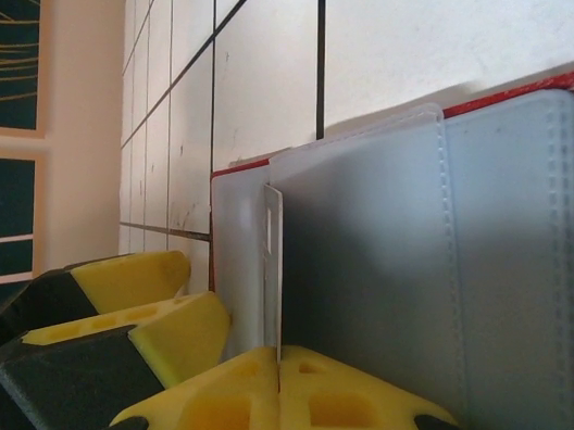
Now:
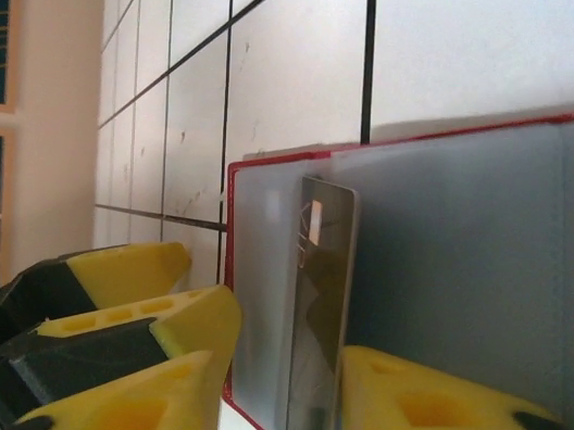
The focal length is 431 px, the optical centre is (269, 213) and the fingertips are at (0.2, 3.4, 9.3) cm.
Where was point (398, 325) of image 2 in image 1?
[342, 328]
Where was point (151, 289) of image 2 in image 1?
[151, 297]
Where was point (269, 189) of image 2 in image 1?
[241, 197]
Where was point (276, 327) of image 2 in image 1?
[253, 332]
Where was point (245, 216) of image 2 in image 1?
[222, 225]
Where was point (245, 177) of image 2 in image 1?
[220, 186]
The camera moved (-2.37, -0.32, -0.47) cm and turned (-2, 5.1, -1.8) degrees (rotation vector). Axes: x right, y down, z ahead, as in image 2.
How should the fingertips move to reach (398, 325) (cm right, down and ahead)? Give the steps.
Match in image 1: (342, 328)
Lens distortion: small
With the camera's turn undone = (342, 328) rotated by (2, -5.1, 1.8) degrees = (299, 312)
Shift in x = 299 - 398 = -99 px
Pixels from centre = 299 - 269 = 30 px
Depth = (focal length × move right - pixels from centre × move ahead) / shift = (431 × (-2.37) - 30 × (-0.47)) / (-99) = (-1021.47 - (-14.1)) / (-99) = -1007.37 / (-99) = 10.2 cm
Right of the camera = (x - centre x) × depth / focal length = (398 - 269) × 10.2 / 431 = 3.1 cm
Down from the camera = (y - centre y) × depth / focal length = (325 - 213) × 10.2 / 431 = 2.7 cm
From the fingertips = (right, down, depth) - fingertips = (3.1, 2.7, 10.2) - (0.2, 3.4, 9.3) = (2.9, -0.7, 0.9) cm
Is that point where the fingertips would close? maybe
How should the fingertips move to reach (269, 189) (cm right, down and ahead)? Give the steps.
Match in image 1: (241, 197)
Lens distortion: small
With the camera's turn undone = (241, 197) rotated by (2, -5.1, 1.8) degrees = (203, 180)
Shift in x = 203 - 269 = -66 px
Pixels from centre = 203 - 269 = -66 px
Depth = (focal length × move right - pixels from centre × move ahead) / shift = (431 × (-2.37) - (-66) × (-0.47)) / (-66) = (-1021.47 - 31.02) / (-66) = -1052.49 / (-66) = 15.9 cm
Right of the camera = (x - centre x) × depth / focal length = (269 - 269) × 15.9 / 431 = 0.0 cm
Down from the camera = (y - centre y) × depth / focal length = (189 - 213) × 15.9 / 431 = -0.9 cm
From the fingertips = (right, down, depth) - fingertips = (0.0, -0.9, 15.9) - (0.2, 3.4, 9.3) = (-0.2, -4.3, 6.6) cm
Is that point where the fingertips would close? no
